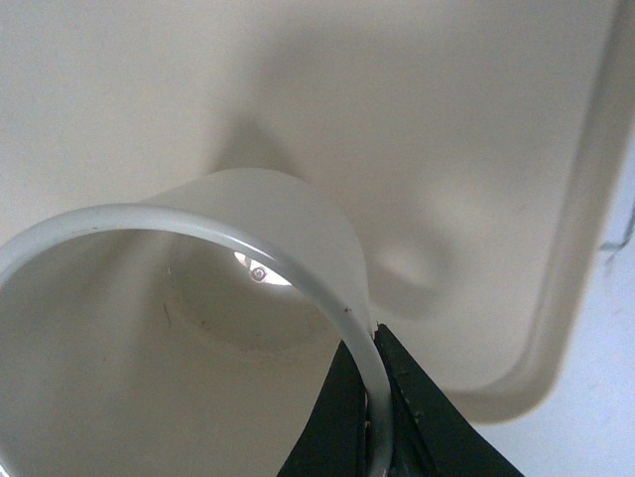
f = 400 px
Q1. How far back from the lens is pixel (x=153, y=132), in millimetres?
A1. Approx. 177 millimetres.

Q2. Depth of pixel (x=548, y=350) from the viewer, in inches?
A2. Approx. 7 inches.

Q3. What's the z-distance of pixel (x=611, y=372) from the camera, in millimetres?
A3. Approx. 182 millimetres.

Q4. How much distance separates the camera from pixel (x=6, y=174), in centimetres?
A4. Approx. 19 centimetres.

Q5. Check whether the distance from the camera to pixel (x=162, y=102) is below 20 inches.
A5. Yep.

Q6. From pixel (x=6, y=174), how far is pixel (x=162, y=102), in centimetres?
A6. Approx. 9 centimetres.

